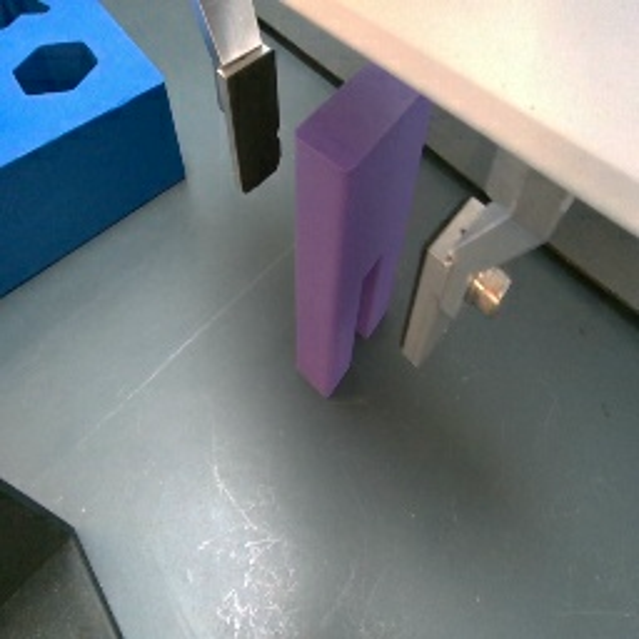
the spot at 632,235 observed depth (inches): 7.9
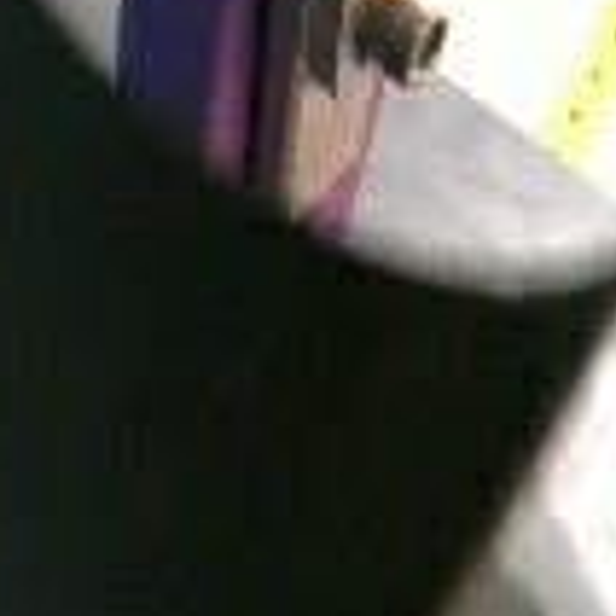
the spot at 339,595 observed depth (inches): 3.9
